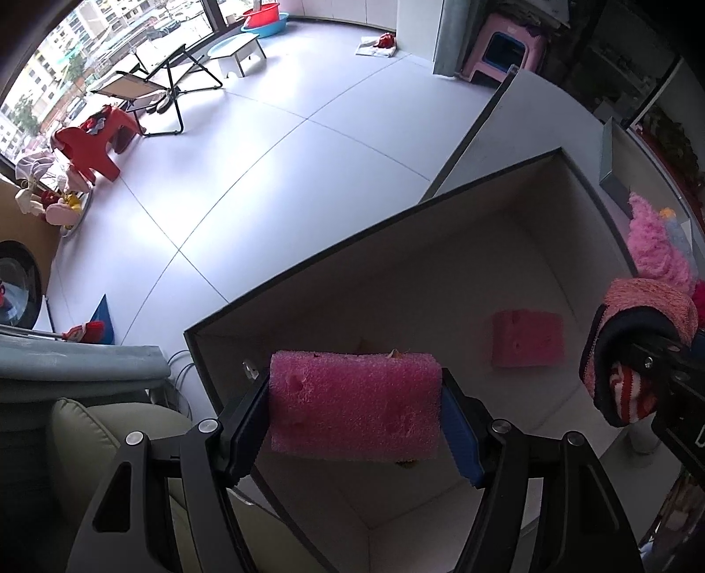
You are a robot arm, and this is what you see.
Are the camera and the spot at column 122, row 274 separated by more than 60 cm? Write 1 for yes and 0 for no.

1

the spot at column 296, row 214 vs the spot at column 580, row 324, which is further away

the spot at column 296, row 214

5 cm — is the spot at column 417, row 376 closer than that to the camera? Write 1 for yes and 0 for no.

0

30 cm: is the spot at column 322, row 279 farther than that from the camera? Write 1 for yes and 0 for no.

0

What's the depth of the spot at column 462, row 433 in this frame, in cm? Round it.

approx. 8 cm

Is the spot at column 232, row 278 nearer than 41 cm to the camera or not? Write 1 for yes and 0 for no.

0

